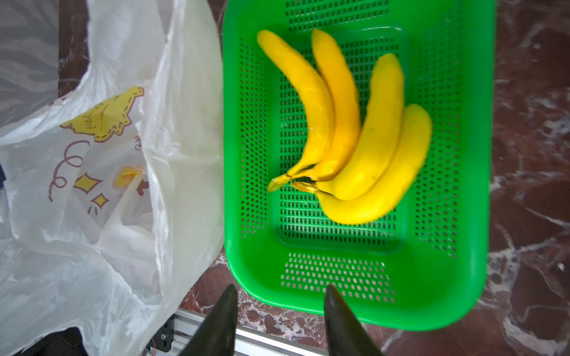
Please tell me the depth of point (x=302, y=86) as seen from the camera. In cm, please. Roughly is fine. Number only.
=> 25
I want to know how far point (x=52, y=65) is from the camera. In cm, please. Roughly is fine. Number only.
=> 50
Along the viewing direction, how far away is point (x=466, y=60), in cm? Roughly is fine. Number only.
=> 18
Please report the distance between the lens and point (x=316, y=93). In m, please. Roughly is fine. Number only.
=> 0.24
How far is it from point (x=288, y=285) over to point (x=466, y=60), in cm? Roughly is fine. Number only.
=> 28
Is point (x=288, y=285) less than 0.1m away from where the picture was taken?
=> no
